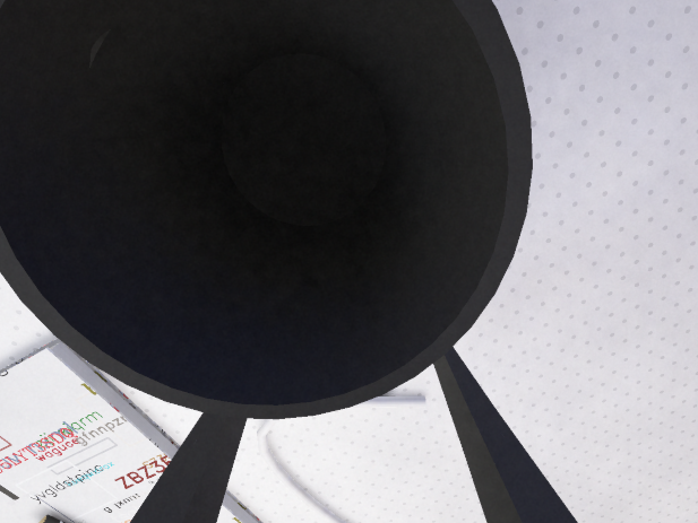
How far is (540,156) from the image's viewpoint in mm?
143

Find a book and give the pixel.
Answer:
[75,450]

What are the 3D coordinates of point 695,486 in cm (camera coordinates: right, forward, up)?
(23.3, 23.4, -15.2)

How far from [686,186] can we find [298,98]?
0.169 metres

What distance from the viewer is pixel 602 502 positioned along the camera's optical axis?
0.771 feet

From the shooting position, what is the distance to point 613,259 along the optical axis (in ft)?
0.536

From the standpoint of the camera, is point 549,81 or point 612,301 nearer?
point 549,81

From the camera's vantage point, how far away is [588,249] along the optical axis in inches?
6.32

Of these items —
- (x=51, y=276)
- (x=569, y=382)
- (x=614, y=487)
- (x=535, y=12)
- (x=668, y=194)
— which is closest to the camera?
(x=51, y=276)

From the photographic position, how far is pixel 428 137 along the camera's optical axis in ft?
0.245

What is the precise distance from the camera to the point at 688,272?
16.9cm

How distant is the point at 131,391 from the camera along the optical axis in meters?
0.176

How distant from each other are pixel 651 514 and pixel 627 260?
0.211 meters

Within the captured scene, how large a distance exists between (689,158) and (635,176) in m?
0.023

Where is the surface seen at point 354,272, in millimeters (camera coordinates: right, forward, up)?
(2, 92, -3)

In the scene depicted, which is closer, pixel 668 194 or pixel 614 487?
pixel 668 194

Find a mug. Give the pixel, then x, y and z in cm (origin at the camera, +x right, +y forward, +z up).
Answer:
(255, 184), at (-3.7, 13.7, 3.0)

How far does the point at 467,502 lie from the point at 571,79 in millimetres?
245

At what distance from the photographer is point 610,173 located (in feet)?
0.483
